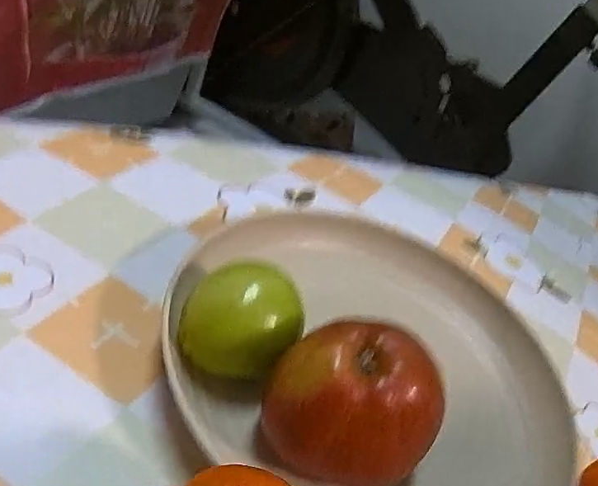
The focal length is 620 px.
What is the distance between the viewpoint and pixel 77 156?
0.345 m

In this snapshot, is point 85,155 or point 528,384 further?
point 85,155

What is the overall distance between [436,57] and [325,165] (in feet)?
2.393

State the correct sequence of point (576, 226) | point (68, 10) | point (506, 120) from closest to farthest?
point (576, 226)
point (68, 10)
point (506, 120)

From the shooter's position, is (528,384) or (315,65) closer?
(528,384)

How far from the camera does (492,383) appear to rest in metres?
0.300

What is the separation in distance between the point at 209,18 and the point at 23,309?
1.065 m

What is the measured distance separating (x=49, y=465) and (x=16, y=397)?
0.032 meters

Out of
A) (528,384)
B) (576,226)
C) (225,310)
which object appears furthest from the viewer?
(576,226)

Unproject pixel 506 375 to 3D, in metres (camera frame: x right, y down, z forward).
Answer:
(0.108, 0.064, 0.302)

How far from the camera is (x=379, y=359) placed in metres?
0.201

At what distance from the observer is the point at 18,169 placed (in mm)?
317

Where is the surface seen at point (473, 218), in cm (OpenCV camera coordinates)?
(12.8, -2.2, 44.7)

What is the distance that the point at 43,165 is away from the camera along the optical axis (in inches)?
12.88

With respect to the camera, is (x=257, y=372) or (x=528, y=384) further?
(x=528, y=384)

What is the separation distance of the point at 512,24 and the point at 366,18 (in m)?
0.353

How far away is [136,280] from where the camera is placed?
27.9 cm

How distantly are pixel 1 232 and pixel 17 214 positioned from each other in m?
0.018

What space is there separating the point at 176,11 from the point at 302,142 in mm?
475

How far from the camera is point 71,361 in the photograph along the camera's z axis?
230 mm

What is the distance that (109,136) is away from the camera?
0.374 meters

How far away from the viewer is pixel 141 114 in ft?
3.981

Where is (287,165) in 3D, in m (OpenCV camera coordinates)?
(-0.007, -0.052, 0.413)
